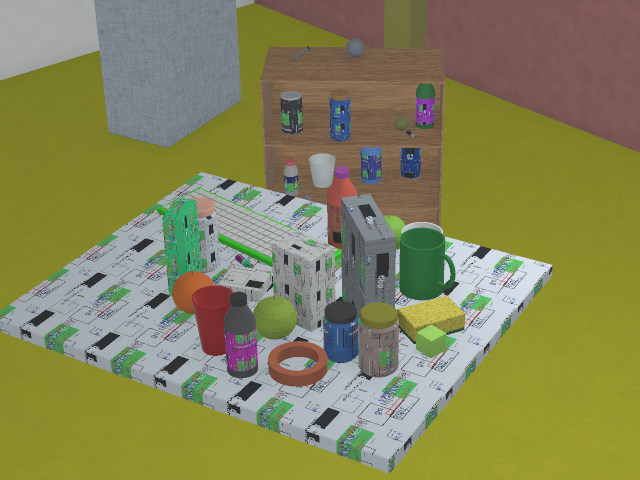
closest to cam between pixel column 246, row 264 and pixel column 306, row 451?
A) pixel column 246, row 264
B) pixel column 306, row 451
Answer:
A) pixel column 246, row 264
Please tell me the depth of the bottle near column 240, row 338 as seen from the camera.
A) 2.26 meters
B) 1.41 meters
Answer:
A) 2.26 meters
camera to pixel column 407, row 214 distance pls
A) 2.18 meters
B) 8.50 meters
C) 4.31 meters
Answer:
C) 4.31 meters
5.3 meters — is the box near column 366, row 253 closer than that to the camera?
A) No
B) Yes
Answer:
B) Yes
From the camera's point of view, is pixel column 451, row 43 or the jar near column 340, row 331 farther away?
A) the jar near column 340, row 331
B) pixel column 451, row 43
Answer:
B) pixel column 451, row 43
